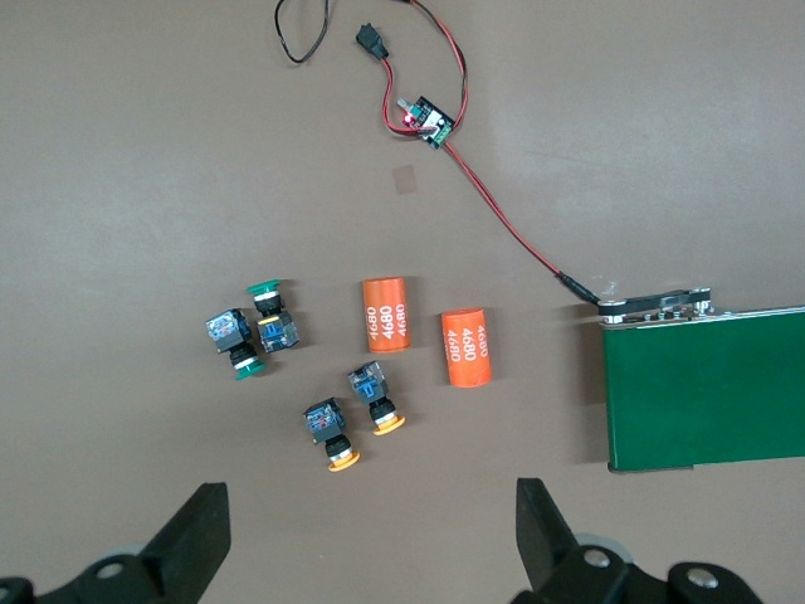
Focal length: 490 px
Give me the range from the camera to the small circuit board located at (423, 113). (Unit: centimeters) Approximately 52.4 centimeters.
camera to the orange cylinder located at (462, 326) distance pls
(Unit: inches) Approximately 20.4 inches.
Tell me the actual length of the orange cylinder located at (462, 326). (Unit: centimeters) Approximately 8.3 centimeters.
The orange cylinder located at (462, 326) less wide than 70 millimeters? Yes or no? Yes.
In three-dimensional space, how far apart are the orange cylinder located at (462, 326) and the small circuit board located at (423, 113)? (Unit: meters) Approximately 0.232 meters.
